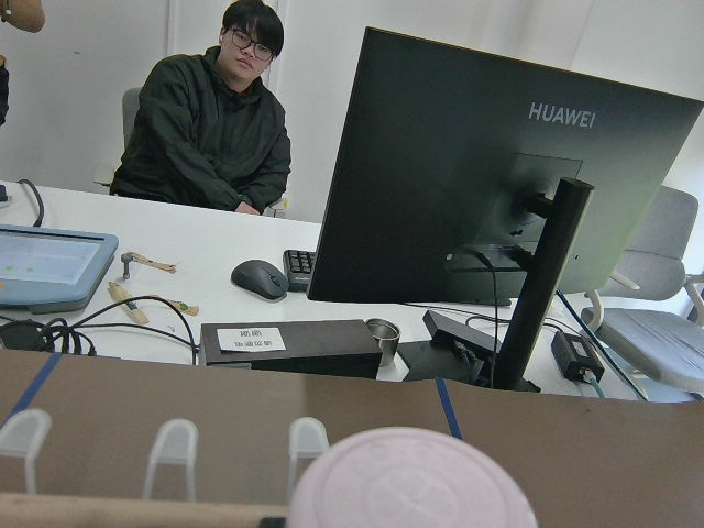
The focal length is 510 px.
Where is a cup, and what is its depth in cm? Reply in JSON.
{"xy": [387, 334], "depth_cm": 76.8}
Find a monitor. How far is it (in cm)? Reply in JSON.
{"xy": [460, 136], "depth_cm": 56.6}
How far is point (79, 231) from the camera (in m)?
0.878
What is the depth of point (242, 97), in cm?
164.6
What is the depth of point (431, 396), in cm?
55.0
